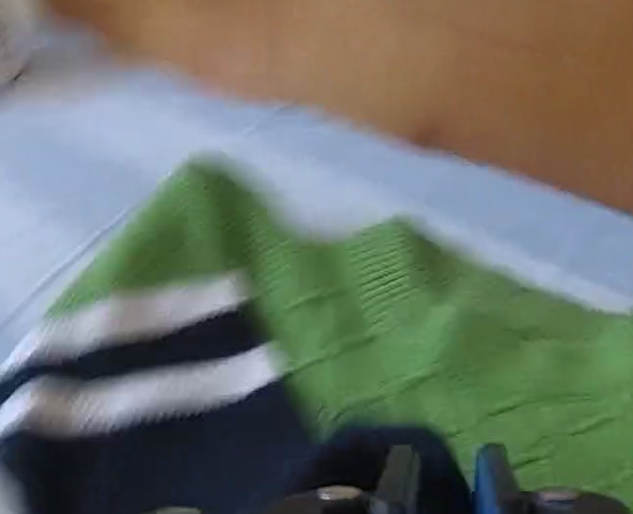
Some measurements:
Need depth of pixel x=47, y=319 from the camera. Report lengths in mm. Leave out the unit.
303
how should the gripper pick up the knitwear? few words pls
Pinch a raised fold, lift gently.
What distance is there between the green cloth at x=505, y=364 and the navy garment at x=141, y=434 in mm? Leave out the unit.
126
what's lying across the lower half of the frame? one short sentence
It's a knitted garment or cloth.
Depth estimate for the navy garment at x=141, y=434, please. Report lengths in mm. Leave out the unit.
225
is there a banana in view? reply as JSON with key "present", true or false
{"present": false}
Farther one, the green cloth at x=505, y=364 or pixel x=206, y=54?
pixel x=206, y=54
